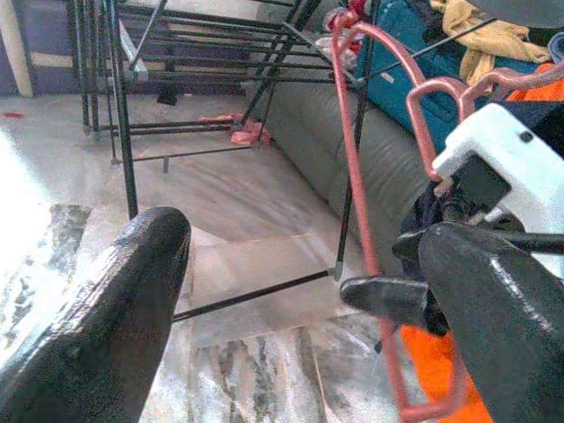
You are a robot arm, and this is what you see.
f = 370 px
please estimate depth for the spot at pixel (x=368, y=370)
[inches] That's 34.6 in.
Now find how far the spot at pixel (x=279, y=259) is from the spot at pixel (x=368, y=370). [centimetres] That's roughly 36.7 cm.
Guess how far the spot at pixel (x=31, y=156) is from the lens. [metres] Around 1.119 m.
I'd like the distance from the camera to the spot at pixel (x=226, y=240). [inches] Maybe 41.5 in.
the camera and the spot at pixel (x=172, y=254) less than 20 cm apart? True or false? True
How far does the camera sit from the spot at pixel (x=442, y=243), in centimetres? Roughly 9.2 cm.
